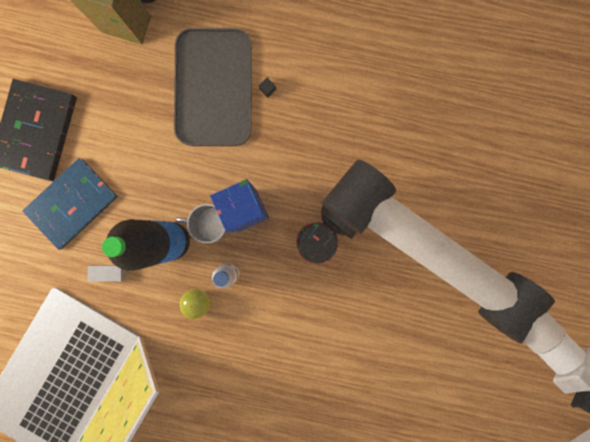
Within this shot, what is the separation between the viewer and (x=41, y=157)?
93.2 cm

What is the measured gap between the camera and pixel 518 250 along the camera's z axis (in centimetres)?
95.8

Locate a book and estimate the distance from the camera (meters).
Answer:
[69,203], 0.939 meters

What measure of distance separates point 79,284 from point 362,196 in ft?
2.29

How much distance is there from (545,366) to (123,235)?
3.057 ft

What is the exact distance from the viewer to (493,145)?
962mm

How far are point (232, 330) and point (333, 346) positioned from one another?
0.23 metres

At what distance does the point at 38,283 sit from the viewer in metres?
0.95

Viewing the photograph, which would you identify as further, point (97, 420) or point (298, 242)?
point (97, 420)

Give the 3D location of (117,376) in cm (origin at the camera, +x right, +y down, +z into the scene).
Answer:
(-38.7, 33.9, 92.5)

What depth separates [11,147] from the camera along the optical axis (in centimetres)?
93.2

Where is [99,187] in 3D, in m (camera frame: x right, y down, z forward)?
(-0.434, -0.075, 0.940)

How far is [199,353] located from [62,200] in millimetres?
456

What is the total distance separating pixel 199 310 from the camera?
2.941 ft

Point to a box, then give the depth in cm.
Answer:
(239, 206), 74.7 cm

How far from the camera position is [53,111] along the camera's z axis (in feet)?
3.06

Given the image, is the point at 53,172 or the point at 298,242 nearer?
the point at 298,242

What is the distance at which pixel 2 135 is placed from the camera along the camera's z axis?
93.3 cm
